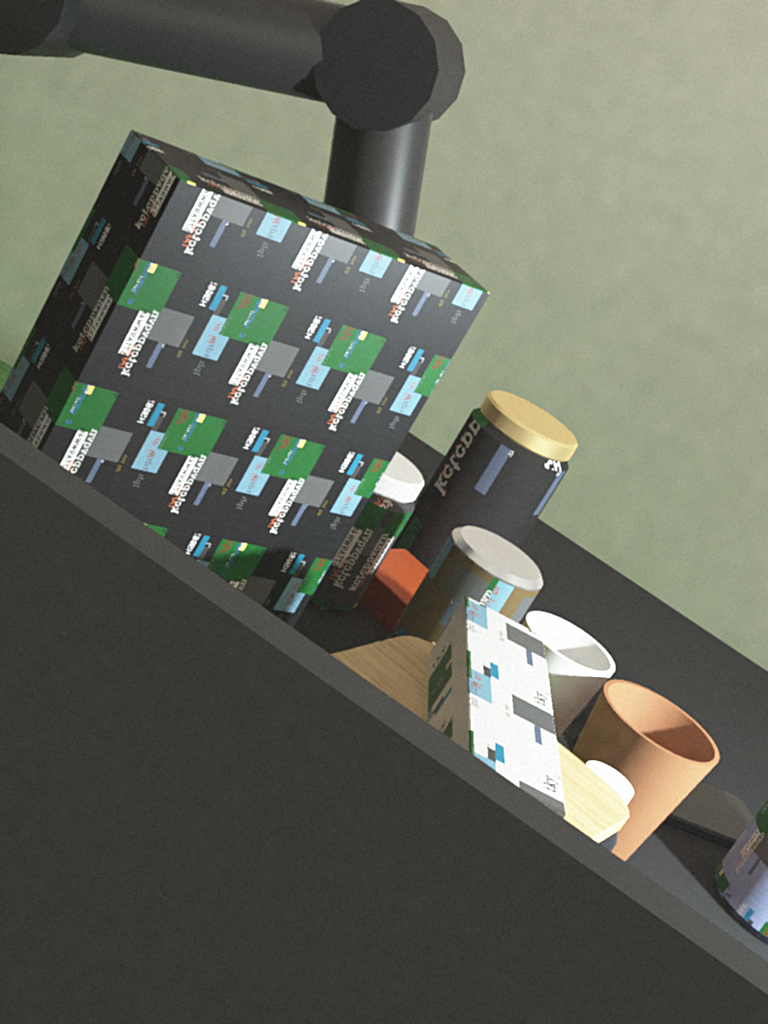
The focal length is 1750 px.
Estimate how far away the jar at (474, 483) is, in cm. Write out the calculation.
True size ≈ 8.3 cm
Edge pixels: (440, 463), (535, 520)
Size in the image = sqrt((535 - 440)^2 + (520 - 463)^2) = 111 px
Distance from the camera = focal length * true size / size in the image = 1750 * 8.3 / 111 = 130.9 cm
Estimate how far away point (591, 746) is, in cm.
105.1
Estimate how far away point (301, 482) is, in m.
0.937
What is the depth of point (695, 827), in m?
1.189
